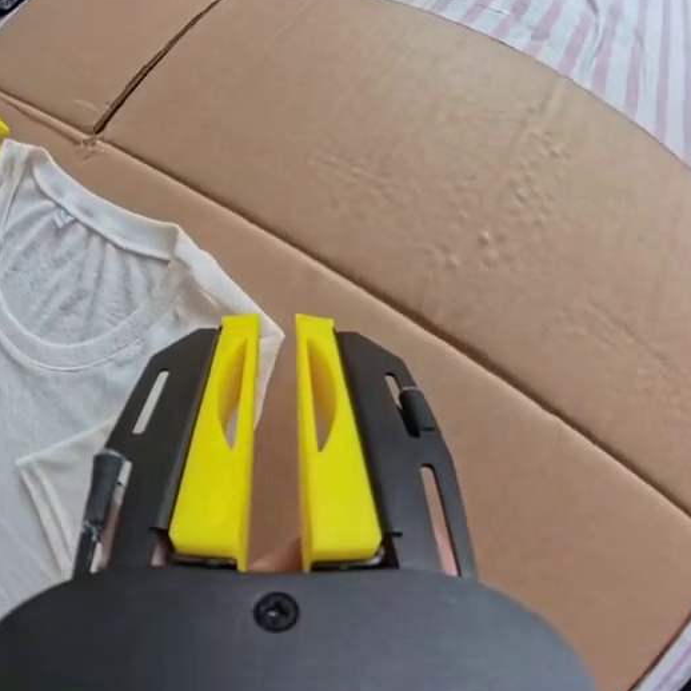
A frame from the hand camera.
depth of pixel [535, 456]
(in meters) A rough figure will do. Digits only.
0.24
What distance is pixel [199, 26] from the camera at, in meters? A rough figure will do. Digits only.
0.30
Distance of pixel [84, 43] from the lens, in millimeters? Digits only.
315
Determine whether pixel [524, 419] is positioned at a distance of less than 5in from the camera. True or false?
False.
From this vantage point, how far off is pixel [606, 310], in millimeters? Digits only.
254
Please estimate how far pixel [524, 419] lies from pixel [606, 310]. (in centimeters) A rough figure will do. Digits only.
11
